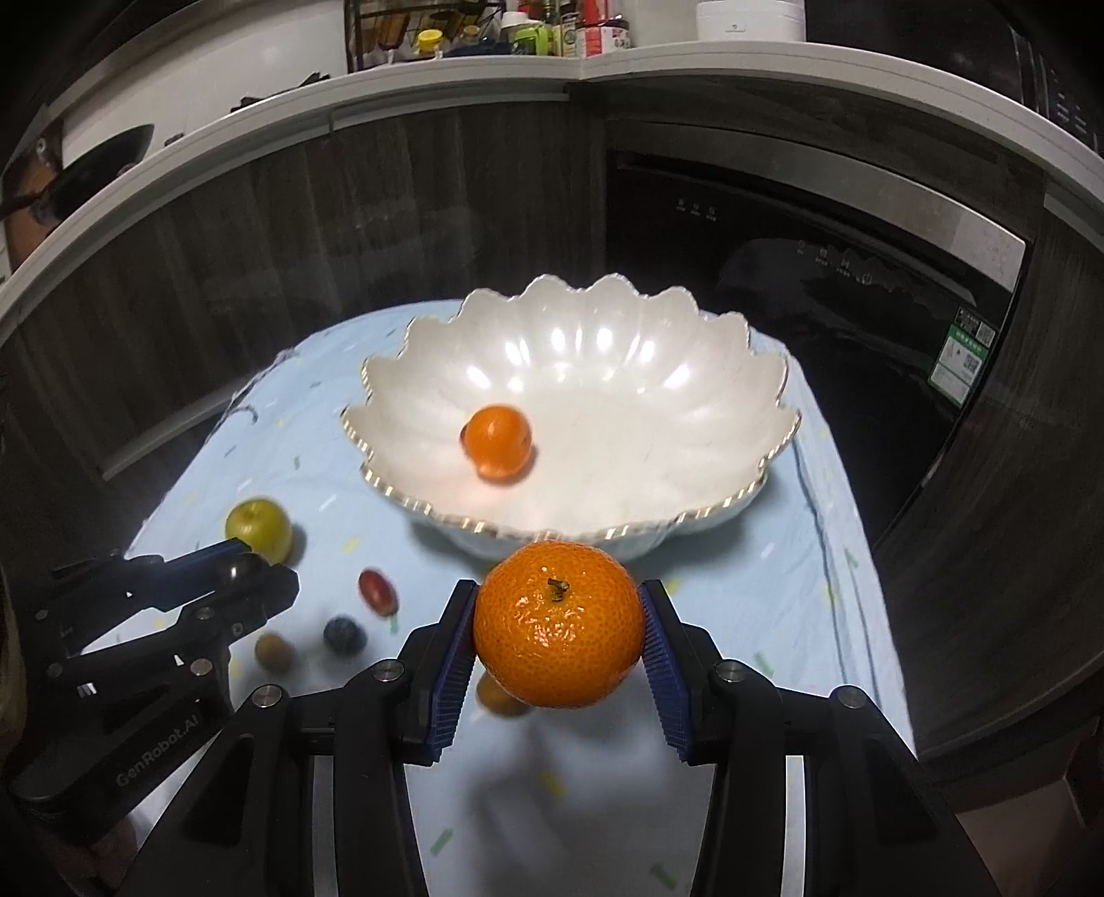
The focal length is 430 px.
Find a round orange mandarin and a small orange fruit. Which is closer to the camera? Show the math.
Round orange mandarin: at (557, 623), depth ≈ 9.1 cm
Small orange fruit: at (497, 442), depth ≈ 24.9 cm
Depths: 9.1 < 24.9
Answer: round orange mandarin
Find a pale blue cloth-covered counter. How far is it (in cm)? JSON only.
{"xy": [760, 580], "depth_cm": 21.0}
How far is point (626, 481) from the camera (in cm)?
26.2
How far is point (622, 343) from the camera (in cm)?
34.4
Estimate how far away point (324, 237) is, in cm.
45.2
